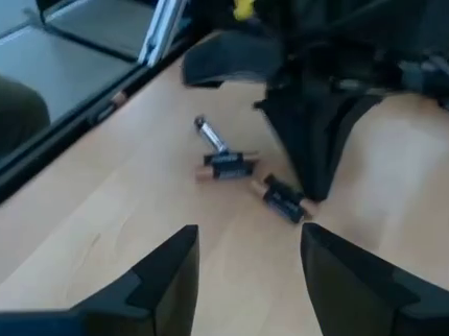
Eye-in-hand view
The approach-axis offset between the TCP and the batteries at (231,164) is 14.9 centimeters.
